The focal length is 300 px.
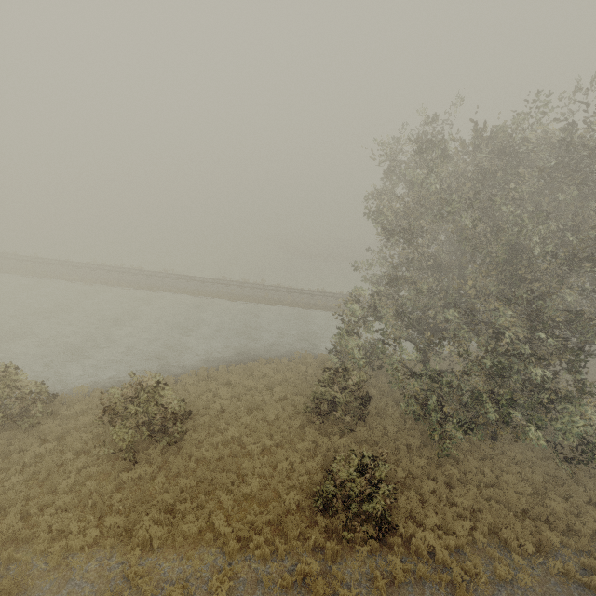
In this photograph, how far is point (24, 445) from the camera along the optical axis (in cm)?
1139

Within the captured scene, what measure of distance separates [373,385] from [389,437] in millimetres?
4457

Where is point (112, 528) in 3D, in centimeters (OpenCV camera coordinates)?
(-573, 711, 919)

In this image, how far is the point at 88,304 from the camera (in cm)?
2583

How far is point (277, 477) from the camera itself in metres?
11.5

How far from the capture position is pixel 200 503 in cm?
1048

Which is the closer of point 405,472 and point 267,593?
point 267,593

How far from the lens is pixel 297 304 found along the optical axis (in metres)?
33.0

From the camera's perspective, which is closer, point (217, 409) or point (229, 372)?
point (217, 409)

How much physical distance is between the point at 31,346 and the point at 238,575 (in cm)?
1864

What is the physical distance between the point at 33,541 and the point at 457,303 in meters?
18.1

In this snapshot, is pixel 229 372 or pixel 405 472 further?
pixel 229 372

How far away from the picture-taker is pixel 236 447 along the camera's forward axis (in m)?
12.9

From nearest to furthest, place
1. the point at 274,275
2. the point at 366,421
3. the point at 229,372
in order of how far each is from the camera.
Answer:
the point at 366,421
the point at 229,372
the point at 274,275

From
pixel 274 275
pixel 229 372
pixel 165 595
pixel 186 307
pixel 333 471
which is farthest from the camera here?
pixel 274 275

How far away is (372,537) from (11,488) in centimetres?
1211

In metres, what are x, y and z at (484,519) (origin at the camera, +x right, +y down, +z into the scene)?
(7.08, 8.38, 11.30)

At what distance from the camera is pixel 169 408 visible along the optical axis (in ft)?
37.9

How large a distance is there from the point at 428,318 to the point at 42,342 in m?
23.9

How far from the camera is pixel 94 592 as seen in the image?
7.76 metres

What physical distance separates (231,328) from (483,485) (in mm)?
19303
